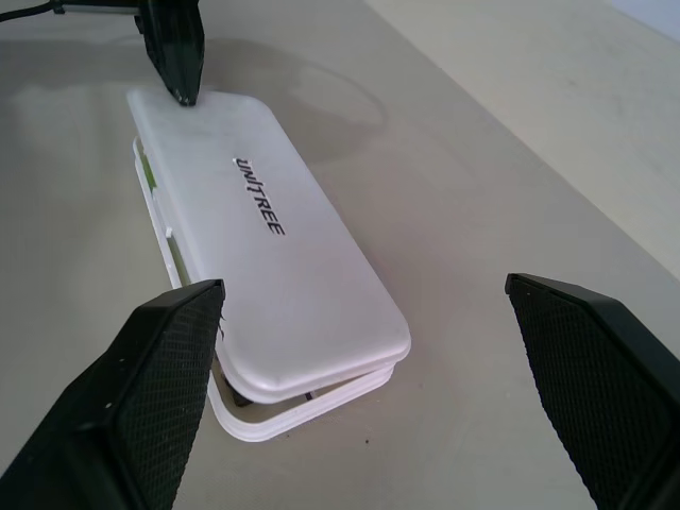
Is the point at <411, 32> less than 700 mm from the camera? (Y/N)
Y

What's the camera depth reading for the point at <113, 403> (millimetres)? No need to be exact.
57

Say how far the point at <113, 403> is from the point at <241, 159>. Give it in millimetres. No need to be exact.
194

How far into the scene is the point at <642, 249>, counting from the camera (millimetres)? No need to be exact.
294

